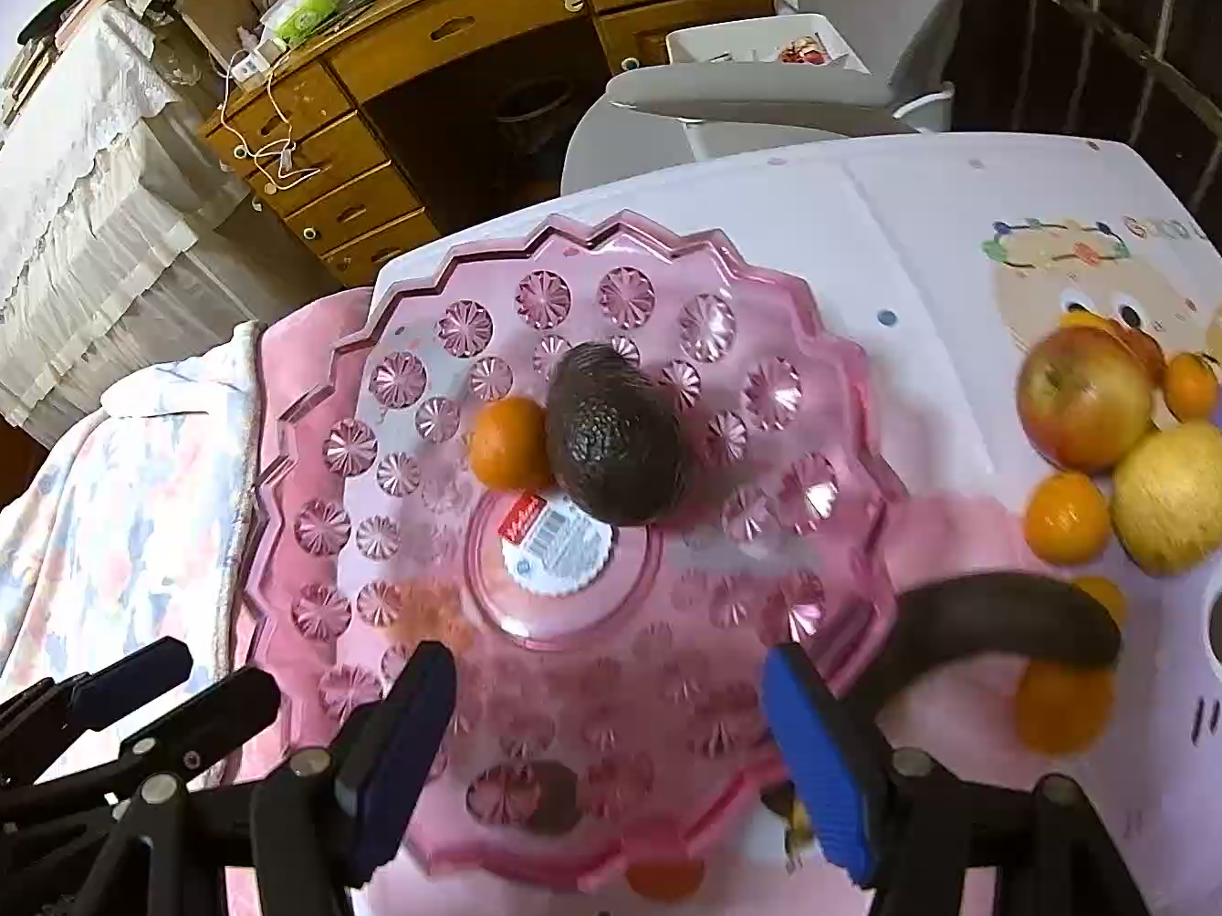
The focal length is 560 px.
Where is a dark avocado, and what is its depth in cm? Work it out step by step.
Location: (617, 437)
Endpoints: (548, 455), (678, 413)
Size in pixels = sqrt((678 - 548)**2 + (455 - 413)**2) = 137 px
Physical size ~ 5.4 cm
Depth = focal length * physical size / size in pixels = 560 * 5.4 / 137 = 22.1 cm
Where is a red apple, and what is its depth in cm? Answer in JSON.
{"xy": [1082, 400], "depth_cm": 15.8}
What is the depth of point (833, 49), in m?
0.529
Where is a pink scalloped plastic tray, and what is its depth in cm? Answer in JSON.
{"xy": [334, 460], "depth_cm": 25.7}
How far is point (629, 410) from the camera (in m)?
0.209
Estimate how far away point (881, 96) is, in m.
0.314
